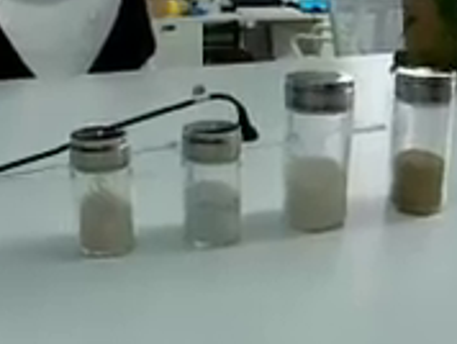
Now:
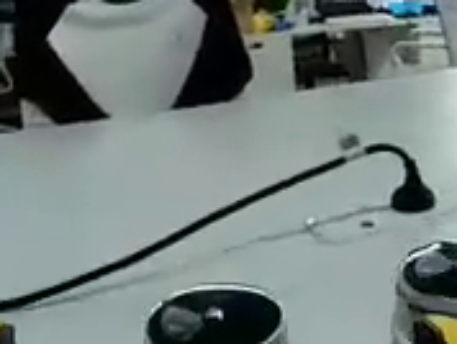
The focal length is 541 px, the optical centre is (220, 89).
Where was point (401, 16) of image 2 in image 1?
[308, 11]
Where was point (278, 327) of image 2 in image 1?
[122, 137]
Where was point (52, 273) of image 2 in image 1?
[3, 162]
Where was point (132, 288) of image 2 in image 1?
[47, 171]
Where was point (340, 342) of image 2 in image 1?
[172, 195]
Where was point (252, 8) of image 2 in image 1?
out of view
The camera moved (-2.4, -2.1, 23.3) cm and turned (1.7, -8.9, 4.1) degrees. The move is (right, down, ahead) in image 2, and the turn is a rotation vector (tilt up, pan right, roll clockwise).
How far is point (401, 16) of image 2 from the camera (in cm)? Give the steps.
In image 1: (308, 11)
Lens distortion: too large to triangulate
Depth ≈ 309.9 cm
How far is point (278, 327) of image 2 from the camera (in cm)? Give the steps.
In image 1: (122, 137)
Lens distortion: too large to triangulate
Depth ≈ 14.3 cm
